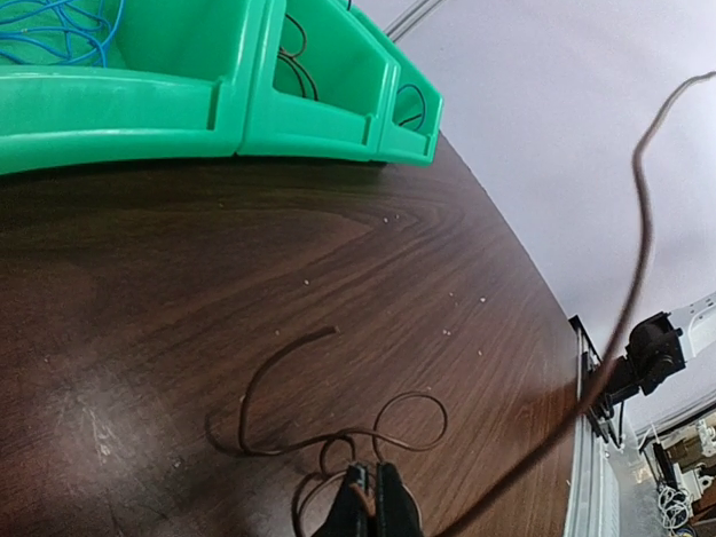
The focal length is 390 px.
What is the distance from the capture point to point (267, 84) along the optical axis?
14.1cm

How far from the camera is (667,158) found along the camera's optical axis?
0.523 m

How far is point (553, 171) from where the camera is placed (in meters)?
0.643

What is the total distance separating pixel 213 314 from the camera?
5.12 inches

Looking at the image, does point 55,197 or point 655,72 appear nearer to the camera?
point 55,197

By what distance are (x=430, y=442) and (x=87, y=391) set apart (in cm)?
15.0

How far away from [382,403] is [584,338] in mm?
650

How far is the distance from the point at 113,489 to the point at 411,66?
0.371 meters

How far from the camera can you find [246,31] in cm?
12.3

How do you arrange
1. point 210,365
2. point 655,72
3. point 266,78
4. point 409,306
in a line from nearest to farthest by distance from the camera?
1. point 210,365
2. point 266,78
3. point 409,306
4. point 655,72

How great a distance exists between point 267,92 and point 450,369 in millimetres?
182

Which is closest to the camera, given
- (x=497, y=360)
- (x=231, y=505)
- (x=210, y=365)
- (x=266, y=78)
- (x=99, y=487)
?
(x=99, y=487)

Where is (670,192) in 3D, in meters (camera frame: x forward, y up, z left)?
(0.529, 0.142, -0.563)

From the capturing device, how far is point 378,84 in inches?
8.82

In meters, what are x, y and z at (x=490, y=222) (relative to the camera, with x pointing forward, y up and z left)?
(0.536, 0.067, -0.193)

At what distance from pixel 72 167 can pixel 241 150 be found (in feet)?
0.224

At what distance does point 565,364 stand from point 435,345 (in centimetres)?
31.2

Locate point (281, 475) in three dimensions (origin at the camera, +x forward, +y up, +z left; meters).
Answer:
(0.112, -0.067, 0.025)

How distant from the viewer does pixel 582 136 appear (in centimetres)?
60.3

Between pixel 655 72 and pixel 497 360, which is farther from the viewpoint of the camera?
pixel 655 72

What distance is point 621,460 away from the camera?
0.422 metres

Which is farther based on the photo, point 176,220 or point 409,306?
point 409,306

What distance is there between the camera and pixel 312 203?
0.218m
